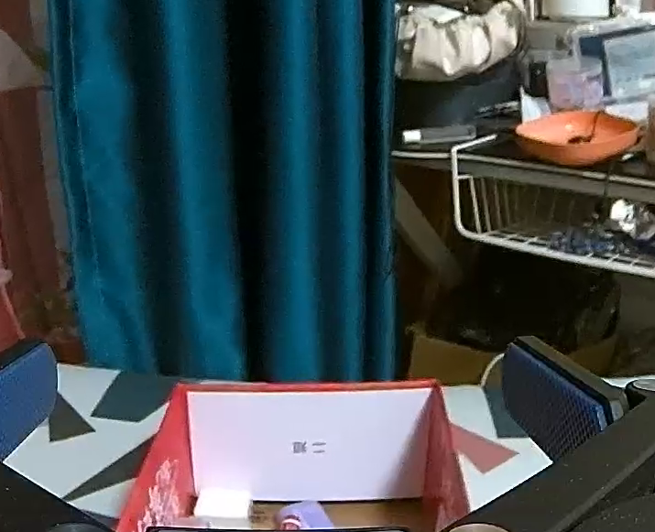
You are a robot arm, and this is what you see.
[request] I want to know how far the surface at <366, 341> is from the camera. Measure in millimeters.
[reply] 1015 mm.
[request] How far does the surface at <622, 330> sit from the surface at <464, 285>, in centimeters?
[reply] 34.3 cm.
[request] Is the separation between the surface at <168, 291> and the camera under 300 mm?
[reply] No.
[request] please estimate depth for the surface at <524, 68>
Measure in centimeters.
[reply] 104.7 cm.
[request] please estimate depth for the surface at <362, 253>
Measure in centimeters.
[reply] 94.8 cm.
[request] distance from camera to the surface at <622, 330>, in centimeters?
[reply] 127.9 cm.
